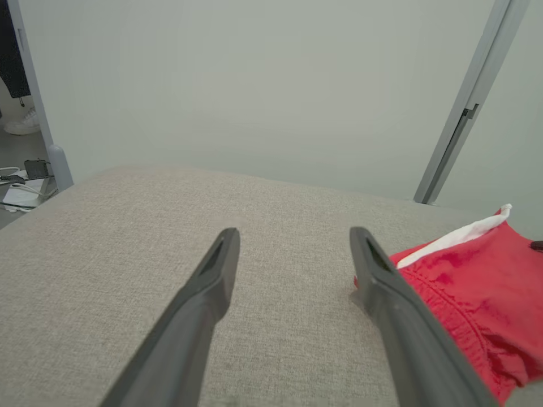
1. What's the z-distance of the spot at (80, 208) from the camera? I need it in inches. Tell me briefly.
From where the picture was taken, the spot at (80, 208) is about 13.2 in away.
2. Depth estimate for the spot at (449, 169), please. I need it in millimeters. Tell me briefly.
The spot at (449, 169) is at a depth of 668 mm.
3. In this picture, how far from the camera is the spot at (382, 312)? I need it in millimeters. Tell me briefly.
Seen from the camera, the spot at (382, 312) lies at a depth of 72 mm.
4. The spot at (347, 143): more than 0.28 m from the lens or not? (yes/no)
yes
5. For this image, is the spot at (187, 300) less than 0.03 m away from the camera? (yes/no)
no
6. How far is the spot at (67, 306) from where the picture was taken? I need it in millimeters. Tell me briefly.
Looking through the camera, the spot at (67, 306) is about 213 mm away.
